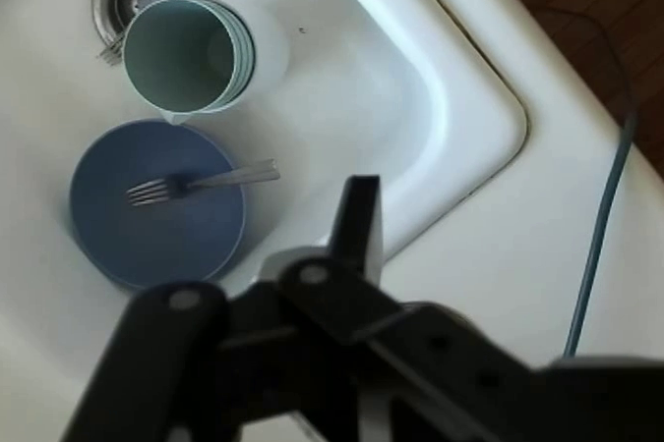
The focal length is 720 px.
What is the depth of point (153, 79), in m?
0.563
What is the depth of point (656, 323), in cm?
58.3
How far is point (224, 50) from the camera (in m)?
0.588
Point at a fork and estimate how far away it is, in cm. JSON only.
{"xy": [171, 188], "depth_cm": 72.3}
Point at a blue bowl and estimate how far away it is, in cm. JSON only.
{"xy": [157, 244], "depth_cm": 71.6}
